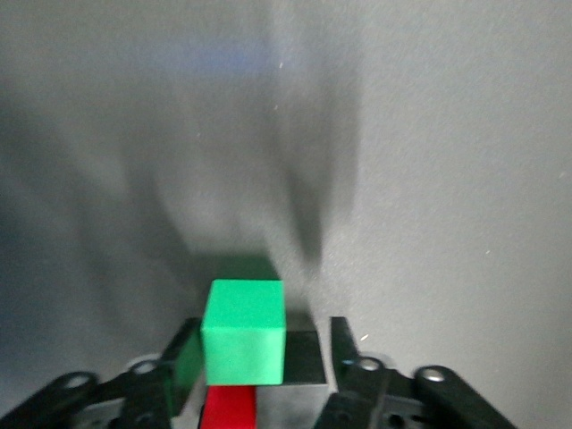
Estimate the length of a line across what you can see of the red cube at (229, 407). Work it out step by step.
True size ≈ 2.3 cm
Edges: (202, 407), (256, 407)
Size in pixels = 256 - 202 = 54 px
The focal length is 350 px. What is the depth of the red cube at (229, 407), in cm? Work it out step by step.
Depth = focal length · true size / size in pixels = 350 · 2.3 / 54 = 14.9 cm
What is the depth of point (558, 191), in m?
0.161
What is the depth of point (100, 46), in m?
0.127
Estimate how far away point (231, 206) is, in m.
0.157
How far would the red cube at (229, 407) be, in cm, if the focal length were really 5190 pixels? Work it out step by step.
Depth = focal length · true size / size in pixels = 5190 · 2.3 / 54 = 221.1 cm
